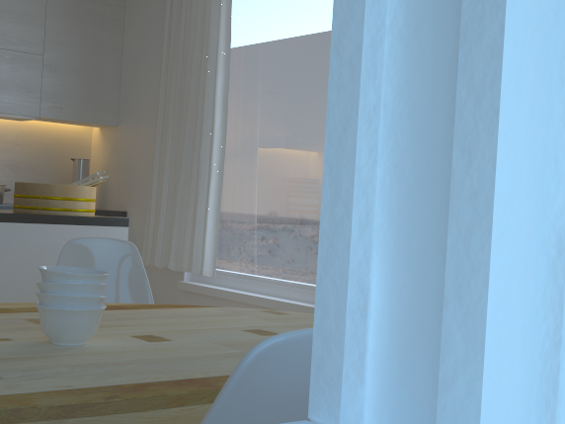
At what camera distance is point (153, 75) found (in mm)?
5857

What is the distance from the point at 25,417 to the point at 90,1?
5142 mm

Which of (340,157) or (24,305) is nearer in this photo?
(340,157)

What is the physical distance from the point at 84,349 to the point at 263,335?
51cm

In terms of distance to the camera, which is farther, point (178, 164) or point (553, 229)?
point (178, 164)

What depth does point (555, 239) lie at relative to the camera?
20cm

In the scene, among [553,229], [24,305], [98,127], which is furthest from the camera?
[98,127]

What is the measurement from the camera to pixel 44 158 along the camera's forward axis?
6.26 m

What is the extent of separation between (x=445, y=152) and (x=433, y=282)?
0.03m

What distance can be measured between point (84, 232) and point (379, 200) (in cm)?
376

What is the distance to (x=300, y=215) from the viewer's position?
15.7ft

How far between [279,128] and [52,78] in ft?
6.00

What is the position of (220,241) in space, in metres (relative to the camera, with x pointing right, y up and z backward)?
(-0.38, -0.18, -5.35)

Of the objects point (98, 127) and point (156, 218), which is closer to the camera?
point (156, 218)

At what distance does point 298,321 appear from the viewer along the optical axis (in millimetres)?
2466

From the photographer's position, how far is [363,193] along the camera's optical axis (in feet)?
0.71

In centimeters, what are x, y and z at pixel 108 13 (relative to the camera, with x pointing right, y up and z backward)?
(-123, 140, -611)

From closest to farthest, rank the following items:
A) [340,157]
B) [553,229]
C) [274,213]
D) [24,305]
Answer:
[553,229] → [340,157] → [24,305] → [274,213]

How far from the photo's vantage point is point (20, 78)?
5716 mm

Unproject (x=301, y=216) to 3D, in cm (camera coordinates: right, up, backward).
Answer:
(10, -3, -479)

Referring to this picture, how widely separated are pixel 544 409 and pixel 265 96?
4.94 meters

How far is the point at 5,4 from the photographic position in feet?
18.5

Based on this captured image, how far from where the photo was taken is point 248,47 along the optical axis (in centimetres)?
522
